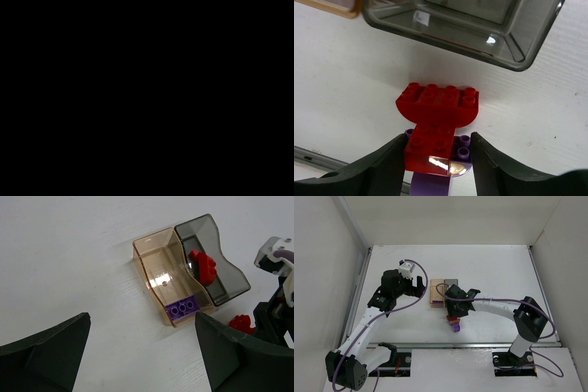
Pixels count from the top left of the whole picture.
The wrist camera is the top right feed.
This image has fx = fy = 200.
### Estimate the straight-line distance from the gripper tips to the arched red brick near <437, 103>. Roughly is fine. Reply in plain English.
The arched red brick near <437, 103> is located 26 millimetres from the end effector's fingertips.

### Tell me the sideways distance I'd have to cover to line up with the red square brick near <427, 142>. Roughly is fine. Reply in plain English.
The side-to-side move that centers the gripper on the red square brick near <427, 142> is 7 millimetres left.

